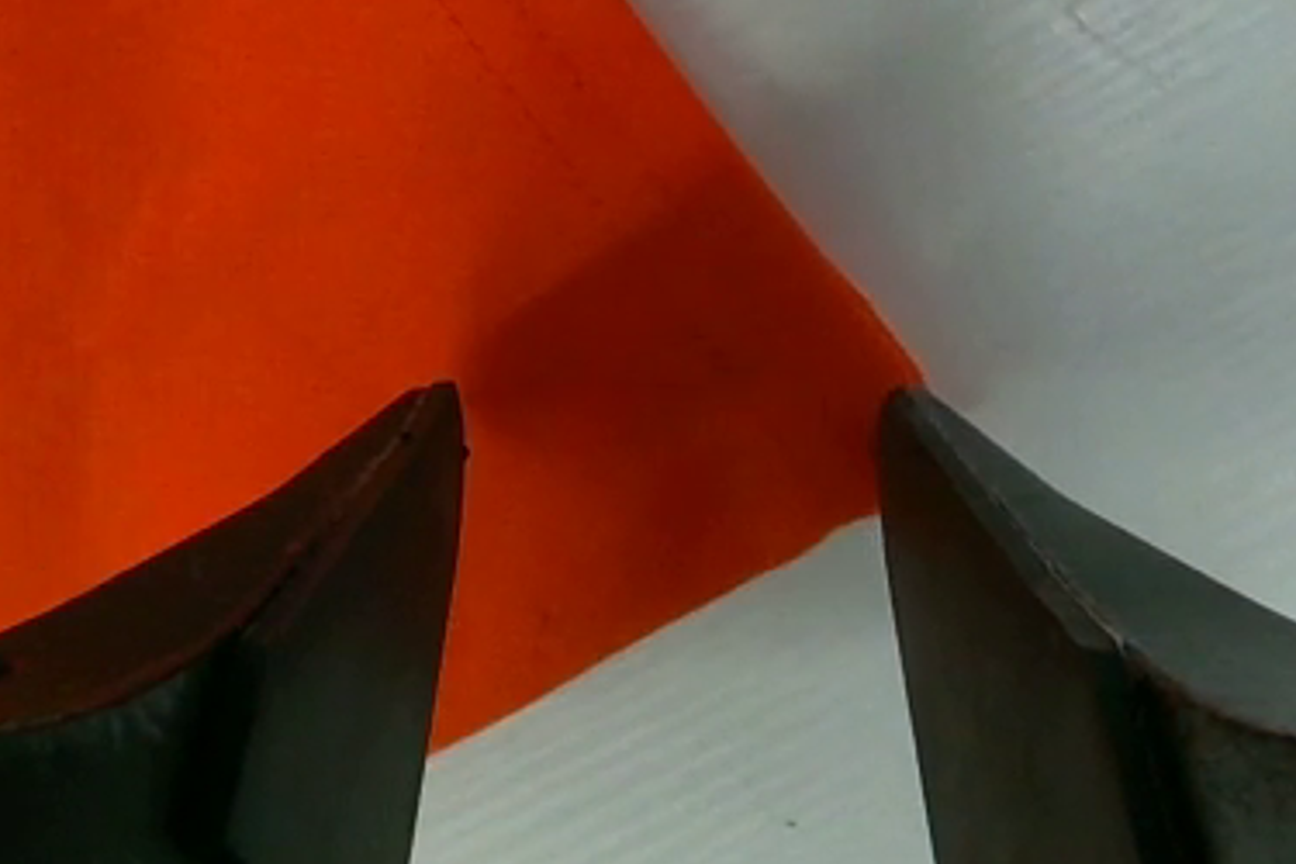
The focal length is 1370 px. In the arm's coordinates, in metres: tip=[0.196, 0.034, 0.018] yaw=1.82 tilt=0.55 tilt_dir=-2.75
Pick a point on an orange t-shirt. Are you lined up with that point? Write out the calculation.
Orange t-shirt: pixel (88, 81)
Spot straight below the gripper: (676, 387)
Gap right in the picture ≈ -0.064 m
Gap up in the picture ≈ 0.036 m
Picture right, in the arm's axes = (cos(yaw), sin(yaw)) = (cos(1.82), sin(1.82)) = (-0.247, 0.969)
Picture up, in the arm's axes = (-sin(yaw), cos(yaw)) = (-0.969, -0.247)
Move = gap right * picture right + gap up * picture up = -0.064 * (-0.247, 0.969) + 0.036 * (-0.969, -0.247) = (-0.019, -0.071) m
Target = tip + move = (0.196, 0.034) + (-0.019, -0.071) = (0.177, -0.037) m
Length of the move = sqrt((-0.019)^2 + (-0.071)^2) = 0.073 m
Lined up (within 0.02 m)? 0.073 >= 0.02, so no
